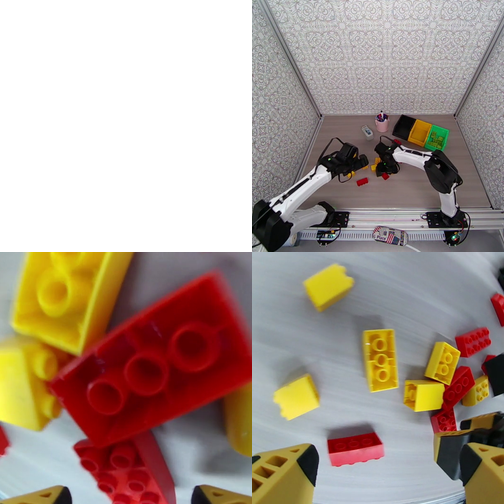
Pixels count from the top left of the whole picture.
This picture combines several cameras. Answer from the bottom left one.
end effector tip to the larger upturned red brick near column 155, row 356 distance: 7.1 centimetres
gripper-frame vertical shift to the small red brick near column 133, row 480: up: 1.9 centimetres
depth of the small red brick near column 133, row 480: 7.8 centimetres
